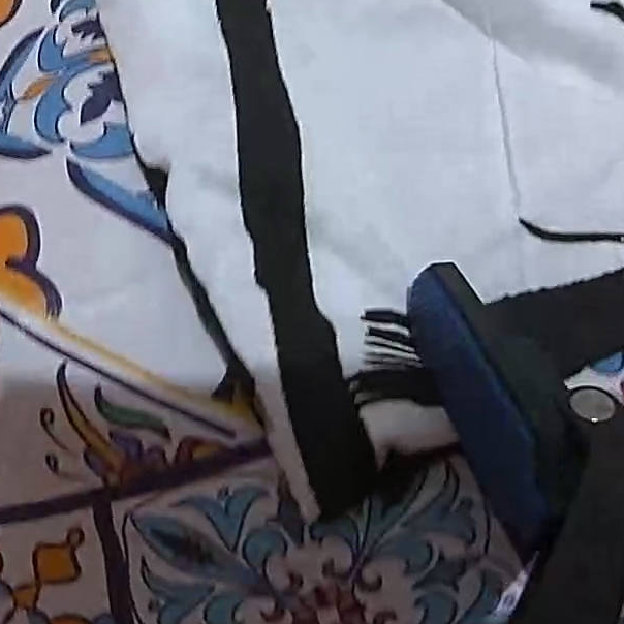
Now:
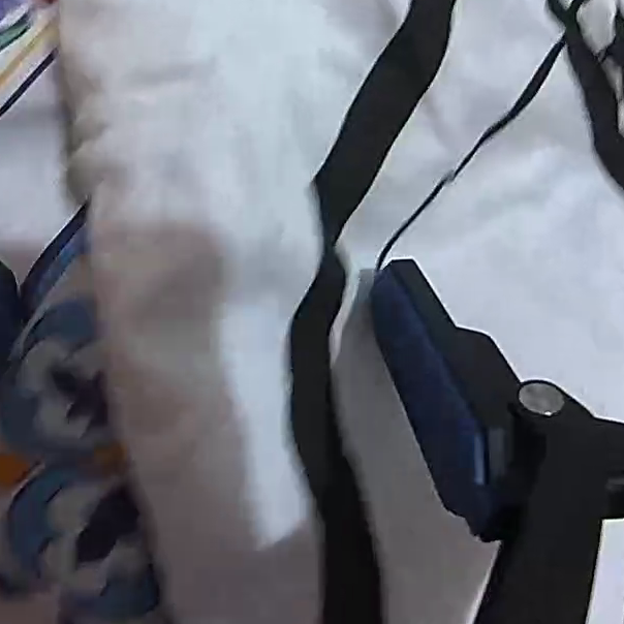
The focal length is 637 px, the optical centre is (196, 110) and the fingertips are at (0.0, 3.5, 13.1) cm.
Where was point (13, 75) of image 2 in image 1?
out of view
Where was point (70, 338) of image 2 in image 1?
[83, 7]
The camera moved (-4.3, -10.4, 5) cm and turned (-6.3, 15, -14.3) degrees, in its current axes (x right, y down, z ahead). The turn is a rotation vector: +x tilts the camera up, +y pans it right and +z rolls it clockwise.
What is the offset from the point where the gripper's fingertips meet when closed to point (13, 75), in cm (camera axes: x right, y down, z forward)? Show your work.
Same point in image 1: out of view, so can't triangulate
Depth by eye ~ 12.4 cm
Right of the camera = (x - centre x) * depth / focal length = (13 - 196) * 12.4 / 637 = -3.6 cm
Down from the camera = (y - centre y) * depth / focal length = (75 - 110) * 12.4 / 637 = -0.7 cm
From the fingertips = (right, down, depth) - fingertips = (-3.6, -0.7, 12.4) - (0.0, 3.5, 13.1) = (-3.6, -4.2, -0.7) cm
If I closed now, would that point be between the fingertips? no
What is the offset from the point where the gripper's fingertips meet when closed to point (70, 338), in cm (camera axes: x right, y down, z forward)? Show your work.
Same point in image 1: (83, 7)
Lens distortion: noticeable, but triangulation still works here
Without the rotation = (83, 7) rotated by (6.3, -15, 14.3) degrees = (-63, -128)
Parallax in y = -128 - 338 = -466 px
Pixels from centre = -128 - 110 = -238 px
Depth = (focal length * move down - pixels from centre * move ahead) / parallax = (637 * (-10.4) - (-238) * 5) / (-466) = (-6624.8 - (-1190)) / (-466) = -5434.8 / (-466) = 11.7 cm
Right of the camera ~ -2.5 cm
Down from the camera ~ 4.5 cm
From the fingertips = (right, down, depth) - fingertips = (-2.5, 4.5, 11.7) - (0.0, 3.5, 13.1) = (-2.5, 1.0, -1.4) cm
If I closed now, would that point be between the fingertips? maybe
